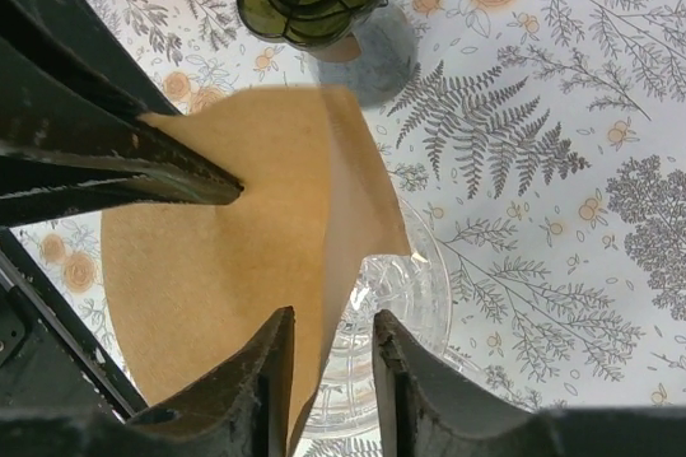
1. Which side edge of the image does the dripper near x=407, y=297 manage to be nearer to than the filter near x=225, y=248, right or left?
right
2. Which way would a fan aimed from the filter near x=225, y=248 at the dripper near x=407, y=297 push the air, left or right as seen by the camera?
right
